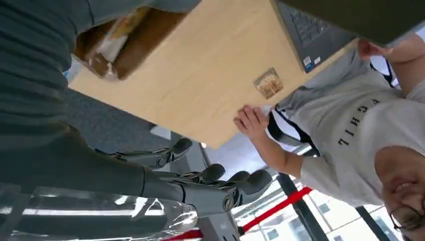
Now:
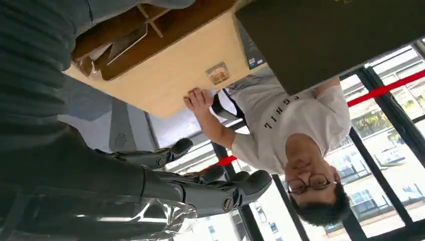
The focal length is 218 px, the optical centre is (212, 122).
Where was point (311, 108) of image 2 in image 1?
[401, 110]
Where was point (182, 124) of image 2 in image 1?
[242, 161]
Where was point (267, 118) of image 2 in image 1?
[341, 133]
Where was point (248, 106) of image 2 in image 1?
[313, 123]
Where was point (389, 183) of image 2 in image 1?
out of view
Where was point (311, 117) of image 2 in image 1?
[405, 122]
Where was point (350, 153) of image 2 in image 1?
out of view
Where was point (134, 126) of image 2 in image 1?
[191, 165]
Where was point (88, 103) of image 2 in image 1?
[150, 148]
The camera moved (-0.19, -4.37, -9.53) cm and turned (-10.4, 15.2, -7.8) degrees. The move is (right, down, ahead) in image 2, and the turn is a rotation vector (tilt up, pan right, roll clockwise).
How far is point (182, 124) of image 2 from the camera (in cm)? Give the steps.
Same point in image 1: (242, 161)
Lens distortion: small
With the camera's turn undone = (242, 161) rotated by (10.4, -15.2, 7.8) degrees = (181, 121)
Parallax in y = 121 - 124 = -3 px, too small to triangulate
Estimated depth ≈ 303.2 cm
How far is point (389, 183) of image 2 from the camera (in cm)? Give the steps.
Same point in image 1: out of view, so can't triangulate
Estimated depth ≈ 285.3 cm
